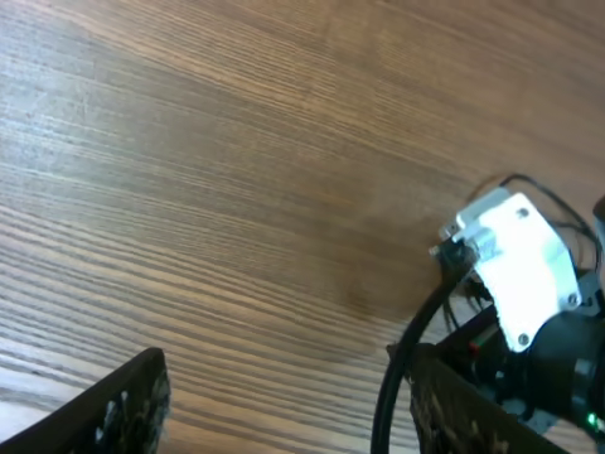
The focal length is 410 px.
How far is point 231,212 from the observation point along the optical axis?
0.952ft

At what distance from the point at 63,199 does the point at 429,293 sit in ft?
0.90

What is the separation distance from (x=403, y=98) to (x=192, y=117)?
0.16 m

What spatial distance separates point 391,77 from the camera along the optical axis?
31.4 cm

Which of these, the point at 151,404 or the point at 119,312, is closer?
the point at 151,404

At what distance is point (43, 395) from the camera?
26.8 centimetres

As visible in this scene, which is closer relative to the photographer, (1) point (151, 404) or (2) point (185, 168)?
(1) point (151, 404)

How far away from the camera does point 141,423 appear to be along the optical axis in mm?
81

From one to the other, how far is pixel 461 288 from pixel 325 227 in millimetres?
125

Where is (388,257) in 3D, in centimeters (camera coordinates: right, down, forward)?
(6.7, 2.4, 31.8)

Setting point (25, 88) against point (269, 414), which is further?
point (269, 414)

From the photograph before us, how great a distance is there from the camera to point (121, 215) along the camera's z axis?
274mm

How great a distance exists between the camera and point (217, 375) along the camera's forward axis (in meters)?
0.29

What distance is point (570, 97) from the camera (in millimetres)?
351

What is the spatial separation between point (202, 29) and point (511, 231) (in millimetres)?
236

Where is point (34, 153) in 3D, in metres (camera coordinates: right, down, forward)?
(-0.174, -0.048, 0.261)

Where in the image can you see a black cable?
(390, 385)

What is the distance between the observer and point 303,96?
0.30 metres
